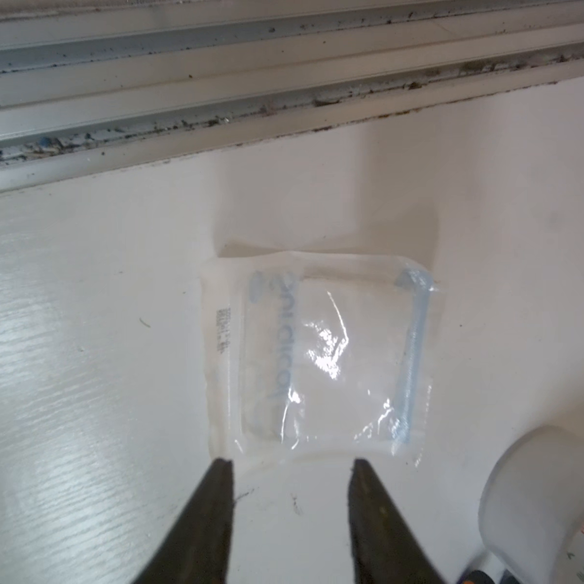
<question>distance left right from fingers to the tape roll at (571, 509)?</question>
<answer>0.149 meters to the right or so.</answer>
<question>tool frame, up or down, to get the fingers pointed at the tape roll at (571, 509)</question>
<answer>Move the gripper down.</answer>
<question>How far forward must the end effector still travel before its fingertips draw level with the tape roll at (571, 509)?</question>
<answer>About 0.043 meters.</answer>
